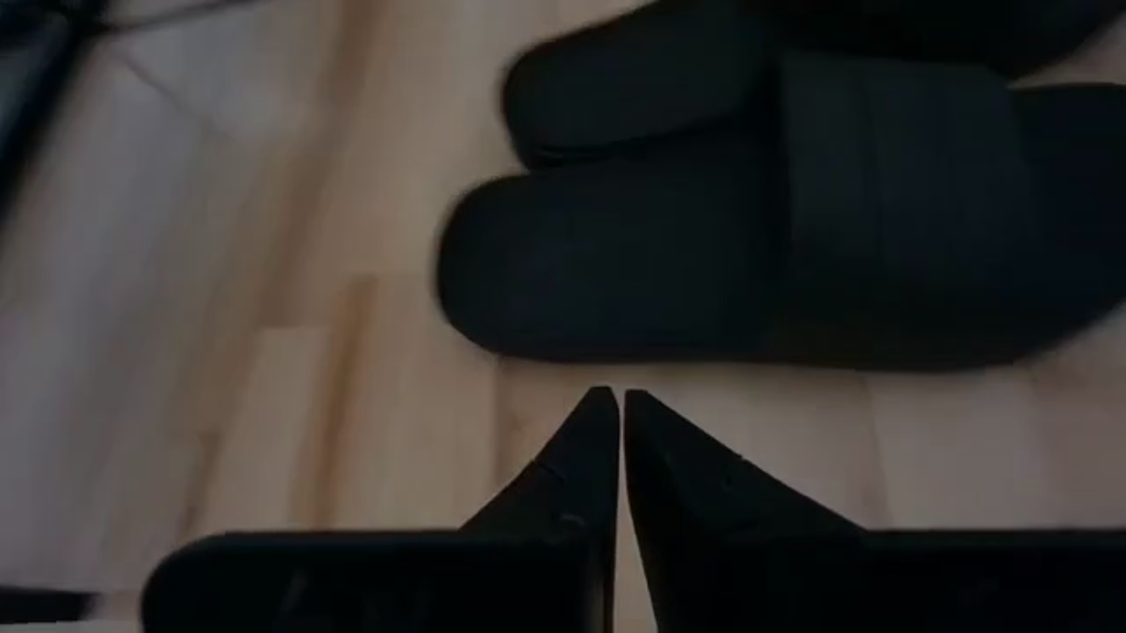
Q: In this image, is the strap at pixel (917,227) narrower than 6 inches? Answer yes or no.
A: Yes.
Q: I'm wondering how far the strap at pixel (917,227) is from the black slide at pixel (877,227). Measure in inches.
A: 0.5 inches.
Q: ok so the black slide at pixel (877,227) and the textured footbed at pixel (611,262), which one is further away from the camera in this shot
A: The textured footbed.
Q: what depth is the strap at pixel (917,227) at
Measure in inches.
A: 6.6 inches.
